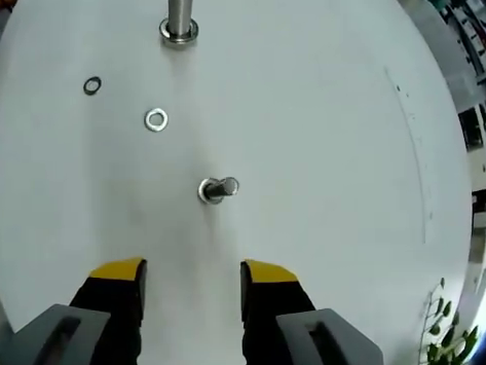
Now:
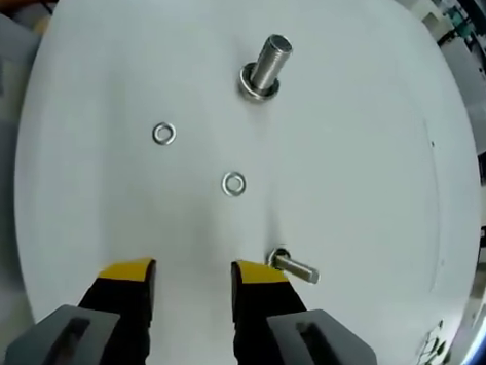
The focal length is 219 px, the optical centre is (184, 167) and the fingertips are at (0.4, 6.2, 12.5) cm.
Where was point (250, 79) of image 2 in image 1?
[168, 28]
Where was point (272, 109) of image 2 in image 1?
[196, 56]
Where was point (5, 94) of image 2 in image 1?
out of view
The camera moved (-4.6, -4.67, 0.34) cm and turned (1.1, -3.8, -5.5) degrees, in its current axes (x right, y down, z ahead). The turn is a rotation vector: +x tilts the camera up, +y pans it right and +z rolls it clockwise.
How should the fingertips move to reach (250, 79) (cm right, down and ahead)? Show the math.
In image 1: (168, 28)
Lens distortion: too large to triangulate
Estimated depth: about 16.8 cm
Right of the camera: about 5.6 cm
Down from the camera: about -7.4 cm
From the fingertips = (right, down, depth) - fingertips = (5.6, -7.4, 16.8) - (0.4, 6.2, 12.5) = (5.2, -13.6, 4.3) cm
Would closing now pinch that exact spot? no
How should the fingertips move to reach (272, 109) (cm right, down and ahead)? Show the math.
In image 1: (196, 56)
Lens distortion: too large to triangulate
Estimated depth: about 18.1 cm
Right of the camera: about 8.0 cm
Down from the camera: about -5.2 cm
From the fingertips = (right, down, depth) - fingertips = (8.0, -5.2, 18.1) - (0.4, 6.2, 12.5) = (7.6, -11.4, 5.6) cm
Would closing now pinch that exact spot? no
